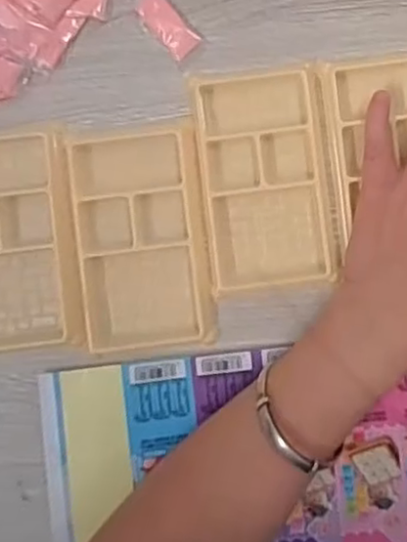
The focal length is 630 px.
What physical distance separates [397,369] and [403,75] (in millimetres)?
171

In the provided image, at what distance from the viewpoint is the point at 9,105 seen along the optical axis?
400 millimetres

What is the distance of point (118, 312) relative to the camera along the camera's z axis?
418 millimetres

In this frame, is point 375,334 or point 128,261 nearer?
point 375,334

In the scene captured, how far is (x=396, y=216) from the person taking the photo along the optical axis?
34.5 cm

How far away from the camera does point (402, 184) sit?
344mm

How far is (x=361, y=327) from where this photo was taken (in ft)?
1.160

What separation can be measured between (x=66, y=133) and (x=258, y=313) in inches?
6.37

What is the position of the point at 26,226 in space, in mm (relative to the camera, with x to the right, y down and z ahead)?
(-107, -31, 416)

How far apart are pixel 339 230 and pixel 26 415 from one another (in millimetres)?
223

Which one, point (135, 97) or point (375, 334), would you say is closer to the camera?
point (375, 334)

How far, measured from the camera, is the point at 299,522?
1.393 feet

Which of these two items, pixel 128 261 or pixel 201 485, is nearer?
pixel 201 485

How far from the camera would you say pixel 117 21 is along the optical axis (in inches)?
15.06

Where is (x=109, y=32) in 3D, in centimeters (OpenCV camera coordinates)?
(-5.9, -14.8, 38.4)

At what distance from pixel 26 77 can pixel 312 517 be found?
0.320m

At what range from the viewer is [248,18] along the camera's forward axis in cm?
37.3

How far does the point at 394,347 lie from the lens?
1.142 ft

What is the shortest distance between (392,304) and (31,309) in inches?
8.60

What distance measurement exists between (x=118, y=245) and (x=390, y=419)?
0.198 metres

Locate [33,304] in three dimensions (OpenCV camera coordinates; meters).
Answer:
(-0.100, 0.016, 0.421)
